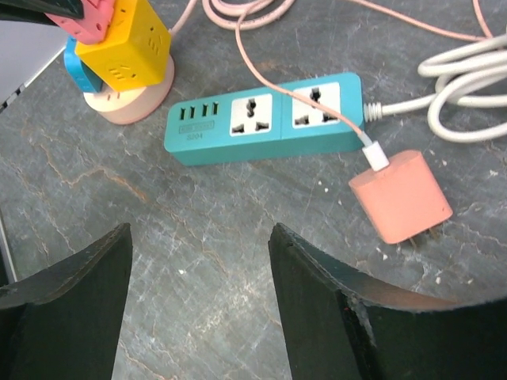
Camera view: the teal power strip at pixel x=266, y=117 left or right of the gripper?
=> Right, no doubt.
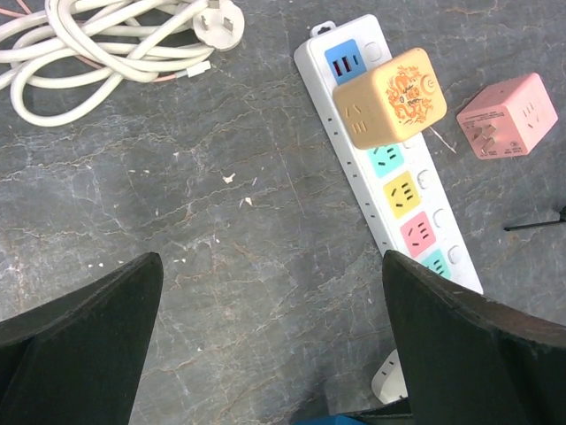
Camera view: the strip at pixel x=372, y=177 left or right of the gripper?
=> Right, no doubt.
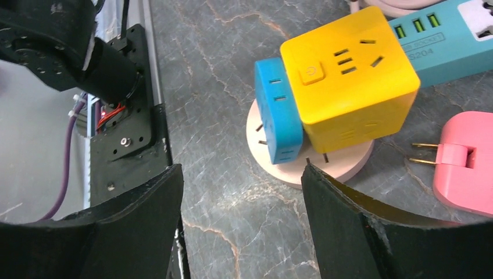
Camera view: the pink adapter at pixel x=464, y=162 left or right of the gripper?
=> Right, no doubt.
